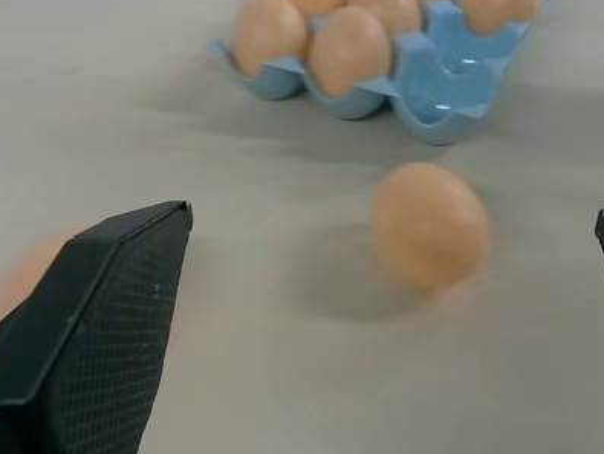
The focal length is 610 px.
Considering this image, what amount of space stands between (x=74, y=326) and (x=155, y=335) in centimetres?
2.2

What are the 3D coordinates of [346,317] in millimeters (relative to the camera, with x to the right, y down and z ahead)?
(15, 29, 199)

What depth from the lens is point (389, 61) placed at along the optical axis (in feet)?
0.903

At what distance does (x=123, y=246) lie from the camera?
78 millimetres

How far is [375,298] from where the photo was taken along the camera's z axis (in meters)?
0.205

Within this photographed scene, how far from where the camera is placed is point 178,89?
1.070ft

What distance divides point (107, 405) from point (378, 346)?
128 millimetres

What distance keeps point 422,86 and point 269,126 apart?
0.077 metres

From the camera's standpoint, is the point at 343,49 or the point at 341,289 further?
the point at 343,49

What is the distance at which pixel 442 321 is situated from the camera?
0.196 m

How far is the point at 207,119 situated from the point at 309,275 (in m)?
0.123

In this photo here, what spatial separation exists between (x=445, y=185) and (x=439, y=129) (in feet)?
0.226

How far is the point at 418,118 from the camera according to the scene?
267 millimetres

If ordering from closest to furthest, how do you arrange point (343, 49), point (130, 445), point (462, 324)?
point (130, 445), point (462, 324), point (343, 49)

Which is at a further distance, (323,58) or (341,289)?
(323,58)

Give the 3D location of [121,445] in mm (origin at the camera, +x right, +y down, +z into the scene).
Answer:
(-22, 26, 76)

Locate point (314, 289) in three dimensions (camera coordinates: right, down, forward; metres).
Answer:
(0.004, 0.021, 0.209)

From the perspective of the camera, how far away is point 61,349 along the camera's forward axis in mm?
64

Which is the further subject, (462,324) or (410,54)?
(410,54)

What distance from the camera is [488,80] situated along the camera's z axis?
27.5cm

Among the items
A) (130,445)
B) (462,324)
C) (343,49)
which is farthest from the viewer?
(343,49)

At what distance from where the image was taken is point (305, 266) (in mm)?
217

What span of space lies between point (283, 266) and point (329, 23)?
5.05 inches
